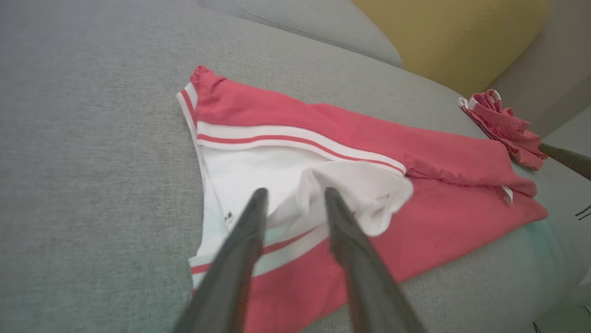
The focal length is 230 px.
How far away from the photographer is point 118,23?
20.5 centimetres

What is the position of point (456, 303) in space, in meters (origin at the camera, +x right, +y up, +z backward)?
(0.130, -0.103, -0.175)

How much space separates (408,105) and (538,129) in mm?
811

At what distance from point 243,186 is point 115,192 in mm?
70

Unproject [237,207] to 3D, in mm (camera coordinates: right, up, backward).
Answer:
(-35, -19, -137)

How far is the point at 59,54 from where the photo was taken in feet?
0.516

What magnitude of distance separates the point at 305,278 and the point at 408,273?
84mm

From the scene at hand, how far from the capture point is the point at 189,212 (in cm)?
13.0

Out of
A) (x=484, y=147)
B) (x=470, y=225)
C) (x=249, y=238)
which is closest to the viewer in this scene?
(x=249, y=238)

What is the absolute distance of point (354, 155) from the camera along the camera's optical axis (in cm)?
18.9

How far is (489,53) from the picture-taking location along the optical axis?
0.653m

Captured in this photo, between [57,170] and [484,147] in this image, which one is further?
[484,147]

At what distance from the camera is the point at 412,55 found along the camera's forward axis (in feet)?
2.421

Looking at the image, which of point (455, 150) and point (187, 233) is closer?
point (187, 233)

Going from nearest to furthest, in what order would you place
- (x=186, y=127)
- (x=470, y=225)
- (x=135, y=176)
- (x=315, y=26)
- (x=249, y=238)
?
1. (x=249, y=238)
2. (x=135, y=176)
3. (x=186, y=127)
4. (x=470, y=225)
5. (x=315, y=26)

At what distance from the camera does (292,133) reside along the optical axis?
0.569 feet

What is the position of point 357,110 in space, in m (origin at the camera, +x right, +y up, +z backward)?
(0.070, 0.075, -0.256)

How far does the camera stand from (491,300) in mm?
194

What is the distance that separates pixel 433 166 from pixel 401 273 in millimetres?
117

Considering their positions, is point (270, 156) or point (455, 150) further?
point (455, 150)

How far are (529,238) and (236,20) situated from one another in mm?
486

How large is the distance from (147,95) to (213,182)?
3.46 inches

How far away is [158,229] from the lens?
12.0 cm
